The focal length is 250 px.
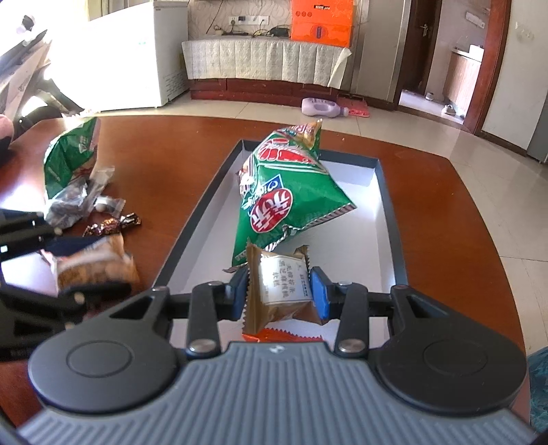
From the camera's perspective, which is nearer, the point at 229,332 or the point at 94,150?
the point at 229,332

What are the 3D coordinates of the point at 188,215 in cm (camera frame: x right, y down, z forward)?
(-9.7, 0.5, 25.7)

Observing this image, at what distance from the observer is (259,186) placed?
0.185 metres

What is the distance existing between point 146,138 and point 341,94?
1901 mm

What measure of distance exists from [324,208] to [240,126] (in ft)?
1.017

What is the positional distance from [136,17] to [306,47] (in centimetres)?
125.7

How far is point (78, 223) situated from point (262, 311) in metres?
0.268

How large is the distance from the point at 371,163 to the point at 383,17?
199.9 centimetres

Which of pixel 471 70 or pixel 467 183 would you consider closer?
pixel 467 183

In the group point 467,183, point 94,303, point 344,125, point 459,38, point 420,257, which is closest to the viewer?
point 94,303

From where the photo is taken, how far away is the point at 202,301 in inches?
3.01

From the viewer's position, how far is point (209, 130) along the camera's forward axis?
1.331 feet

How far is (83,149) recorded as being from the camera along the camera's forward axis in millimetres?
246

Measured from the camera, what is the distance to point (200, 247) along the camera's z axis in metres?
0.214

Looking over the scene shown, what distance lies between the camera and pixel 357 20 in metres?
1.512

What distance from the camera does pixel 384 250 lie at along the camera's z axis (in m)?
0.212

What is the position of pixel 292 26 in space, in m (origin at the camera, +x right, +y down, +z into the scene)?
(0.088, -1.245, 1.383)

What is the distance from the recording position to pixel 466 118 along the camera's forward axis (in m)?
2.043

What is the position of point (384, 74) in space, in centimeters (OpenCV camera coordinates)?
(87.3, -113.7, 177.8)

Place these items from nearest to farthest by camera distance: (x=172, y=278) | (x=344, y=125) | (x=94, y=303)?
1. (x=94, y=303)
2. (x=172, y=278)
3. (x=344, y=125)

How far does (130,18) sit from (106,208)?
1.894 metres

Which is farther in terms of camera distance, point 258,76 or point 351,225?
point 258,76

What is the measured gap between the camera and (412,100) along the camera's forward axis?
2.430 metres
